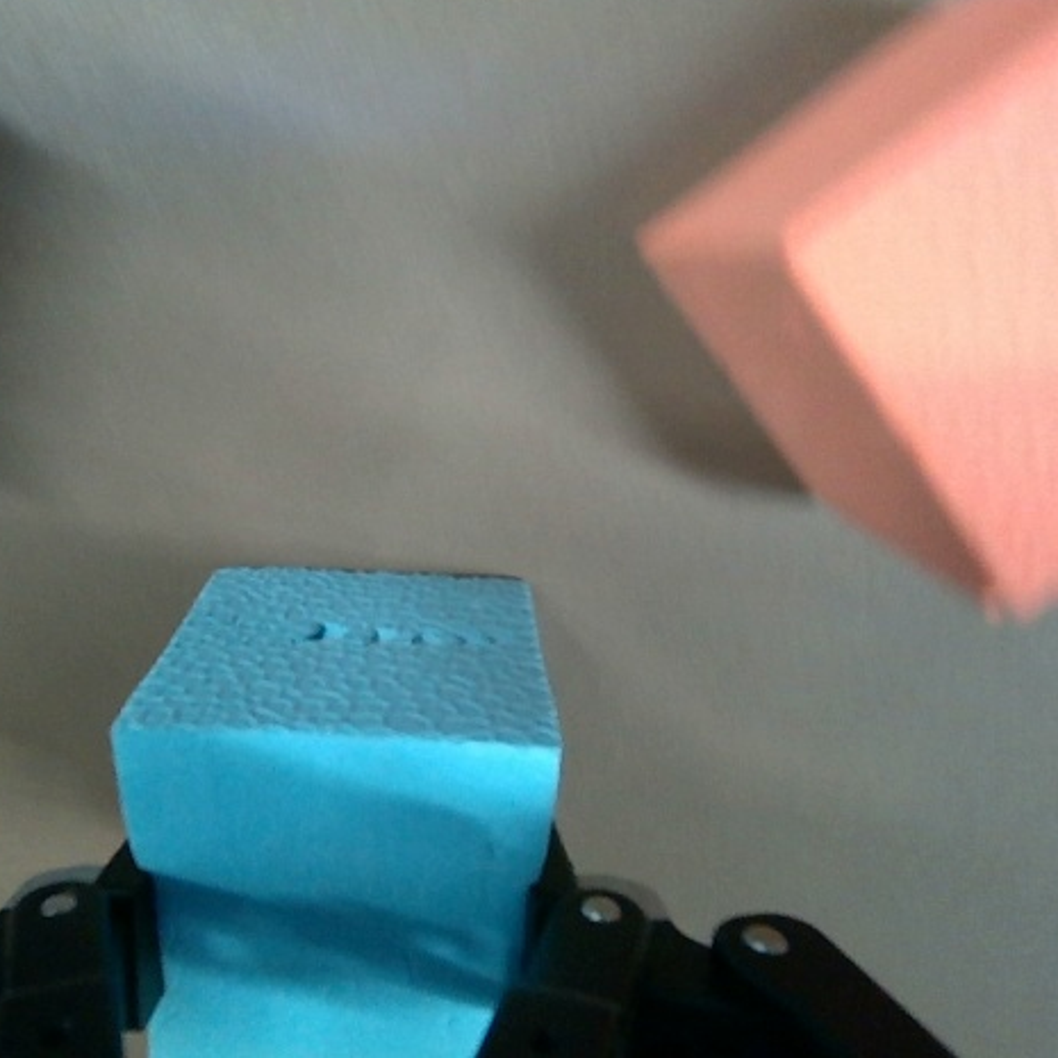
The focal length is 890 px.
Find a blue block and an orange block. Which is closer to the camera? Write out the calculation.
Blue block: at (340, 738), depth ≈ 11.6 cm
Orange block: at (899, 274), depth ≈ 8.9 cm
Comparison: 8.9 < 11.6
Closer to the camera: orange block
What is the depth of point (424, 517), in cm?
16.3
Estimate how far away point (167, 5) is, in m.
0.14
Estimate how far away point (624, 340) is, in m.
0.15
